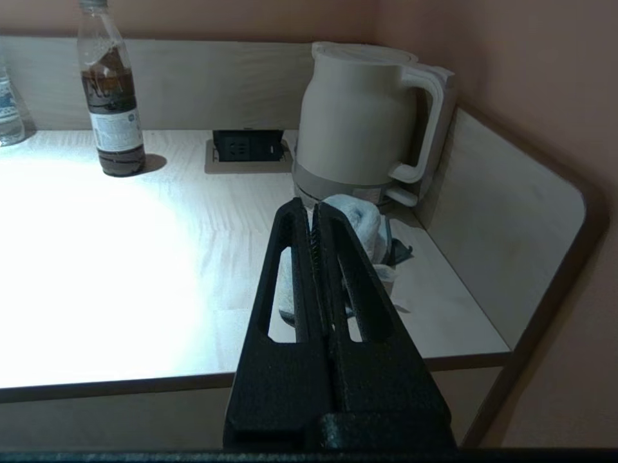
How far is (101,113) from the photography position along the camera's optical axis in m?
0.518

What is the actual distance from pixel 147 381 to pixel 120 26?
57.5 centimetres

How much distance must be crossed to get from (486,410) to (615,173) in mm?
243

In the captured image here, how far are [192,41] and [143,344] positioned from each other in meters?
0.509

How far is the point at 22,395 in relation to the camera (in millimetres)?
295

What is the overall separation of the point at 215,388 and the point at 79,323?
136 millimetres

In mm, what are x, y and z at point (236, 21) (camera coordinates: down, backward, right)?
(-340, -662, -118)

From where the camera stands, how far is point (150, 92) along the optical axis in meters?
0.681

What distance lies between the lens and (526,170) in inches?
13.68

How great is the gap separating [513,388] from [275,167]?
16.48 inches

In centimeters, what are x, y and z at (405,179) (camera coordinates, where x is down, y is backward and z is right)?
(-6.0, -48.5, 10.9)

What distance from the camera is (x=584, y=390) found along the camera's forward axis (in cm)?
32.2

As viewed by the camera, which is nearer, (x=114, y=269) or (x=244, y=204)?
(x=114, y=269)

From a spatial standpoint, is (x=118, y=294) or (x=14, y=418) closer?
(x=14, y=418)

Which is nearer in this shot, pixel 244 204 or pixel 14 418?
pixel 14 418

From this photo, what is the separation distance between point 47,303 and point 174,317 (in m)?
0.121

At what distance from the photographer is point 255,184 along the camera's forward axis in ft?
1.916

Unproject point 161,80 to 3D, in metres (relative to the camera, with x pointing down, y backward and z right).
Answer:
(-0.252, -0.672, -0.246)

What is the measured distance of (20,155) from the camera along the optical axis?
1.964ft

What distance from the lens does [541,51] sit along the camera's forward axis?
1.162 feet

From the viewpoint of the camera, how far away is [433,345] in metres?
0.368

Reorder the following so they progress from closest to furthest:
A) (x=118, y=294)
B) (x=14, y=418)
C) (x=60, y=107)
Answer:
(x=14, y=418), (x=118, y=294), (x=60, y=107)

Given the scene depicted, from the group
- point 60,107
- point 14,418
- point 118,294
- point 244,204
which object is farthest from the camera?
point 60,107
